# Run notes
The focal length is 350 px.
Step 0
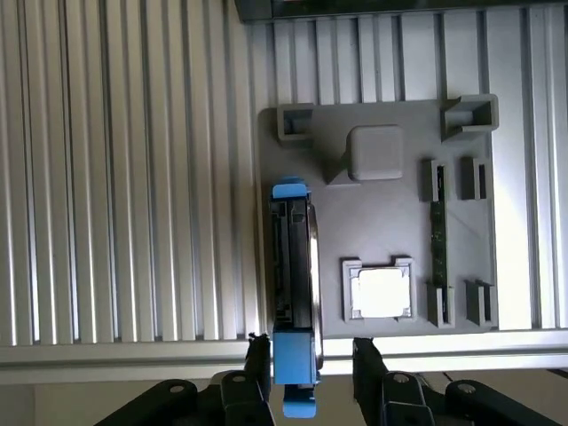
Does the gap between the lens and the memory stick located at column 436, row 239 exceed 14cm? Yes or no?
yes

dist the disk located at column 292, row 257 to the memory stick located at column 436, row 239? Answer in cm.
18.3cm

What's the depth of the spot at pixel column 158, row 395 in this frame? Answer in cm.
9.0cm

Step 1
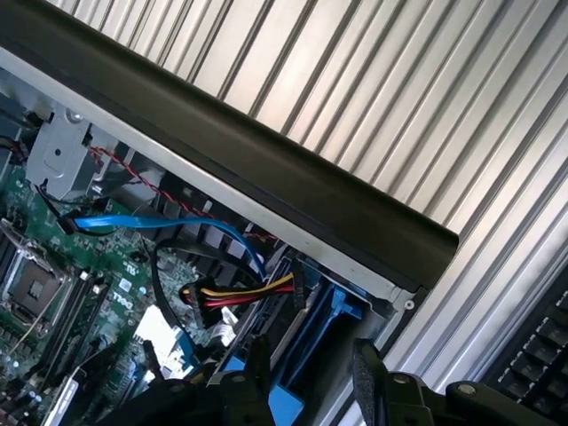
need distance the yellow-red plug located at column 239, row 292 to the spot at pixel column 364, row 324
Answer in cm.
10.1cm

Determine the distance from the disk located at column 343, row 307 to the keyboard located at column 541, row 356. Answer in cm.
20.1cm

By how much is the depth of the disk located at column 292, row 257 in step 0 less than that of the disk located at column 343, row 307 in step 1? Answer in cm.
5.8cm

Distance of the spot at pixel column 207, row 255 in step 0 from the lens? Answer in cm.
33.0cm

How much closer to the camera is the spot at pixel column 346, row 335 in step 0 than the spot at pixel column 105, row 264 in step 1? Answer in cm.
6.3cm

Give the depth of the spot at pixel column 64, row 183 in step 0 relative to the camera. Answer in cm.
33.3cm

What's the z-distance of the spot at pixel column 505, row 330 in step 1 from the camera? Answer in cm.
33.2cm

